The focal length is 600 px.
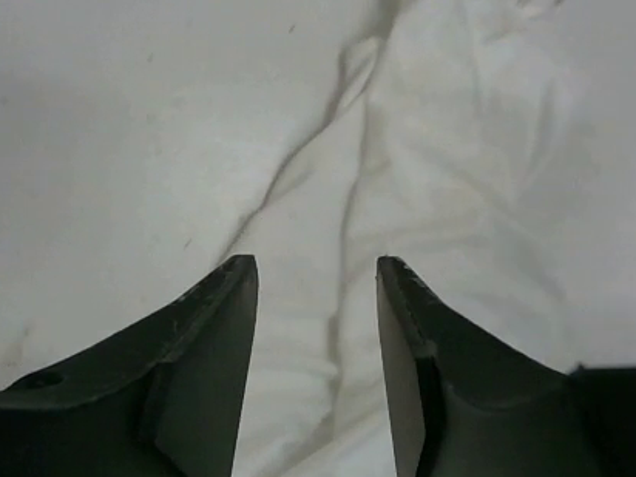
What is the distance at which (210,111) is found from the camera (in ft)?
0.963

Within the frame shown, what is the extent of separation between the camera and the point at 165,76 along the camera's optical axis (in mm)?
286

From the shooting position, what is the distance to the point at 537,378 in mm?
74

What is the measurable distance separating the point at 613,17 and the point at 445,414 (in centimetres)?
45.5

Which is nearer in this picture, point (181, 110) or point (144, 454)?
point (144, 454)

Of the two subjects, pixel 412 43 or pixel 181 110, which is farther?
pixel 412 43

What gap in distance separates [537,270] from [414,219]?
0.096m

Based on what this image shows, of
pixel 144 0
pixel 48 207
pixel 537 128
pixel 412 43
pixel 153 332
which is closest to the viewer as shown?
pixel 153 332

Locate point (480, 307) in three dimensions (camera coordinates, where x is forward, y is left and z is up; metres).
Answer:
(0.353, -0.095, -0.040)

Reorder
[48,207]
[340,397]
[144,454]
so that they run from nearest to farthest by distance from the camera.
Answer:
1. [144,454]
2. [48,207]
3. [340,397]

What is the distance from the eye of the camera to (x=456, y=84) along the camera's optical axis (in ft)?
1.180

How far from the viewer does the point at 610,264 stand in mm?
403

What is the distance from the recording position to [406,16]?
1.144 feet

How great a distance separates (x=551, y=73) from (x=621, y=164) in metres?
0.085

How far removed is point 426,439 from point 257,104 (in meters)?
0.251

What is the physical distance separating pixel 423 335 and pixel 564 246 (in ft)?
1.069

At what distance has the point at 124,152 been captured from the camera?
0.275 metres

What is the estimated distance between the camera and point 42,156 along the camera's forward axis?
0.260 meters

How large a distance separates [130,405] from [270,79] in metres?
0.262

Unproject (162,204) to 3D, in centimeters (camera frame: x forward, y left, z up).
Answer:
(28.1, 7.2, 1.6)

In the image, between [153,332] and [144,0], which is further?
[144,0]

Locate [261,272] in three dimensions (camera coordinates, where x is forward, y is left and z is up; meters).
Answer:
(0.298, 0.027, -0.016)

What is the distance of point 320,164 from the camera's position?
0.314m
